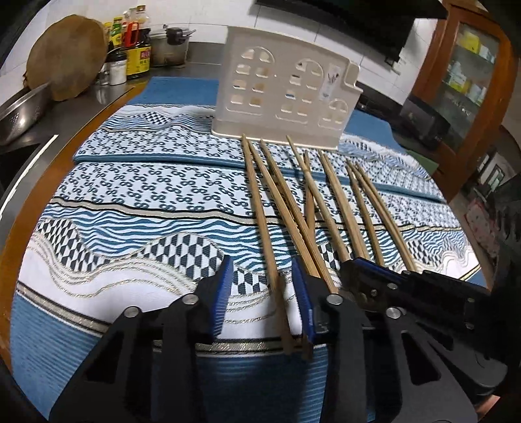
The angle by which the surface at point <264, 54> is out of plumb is 1 degree.
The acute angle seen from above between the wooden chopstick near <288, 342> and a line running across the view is 78 degrees.
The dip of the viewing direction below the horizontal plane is 48 degrees.
